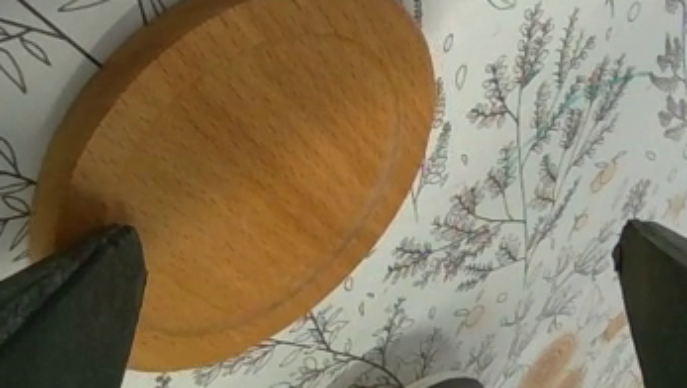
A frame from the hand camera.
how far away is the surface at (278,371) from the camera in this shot about 223 mm
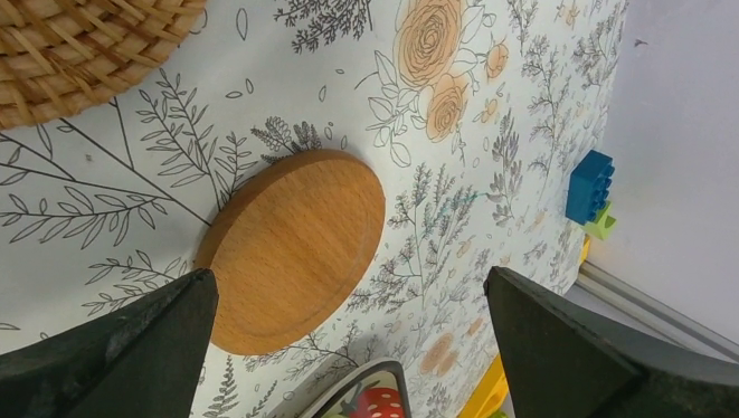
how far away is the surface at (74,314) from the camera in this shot about 134 mm
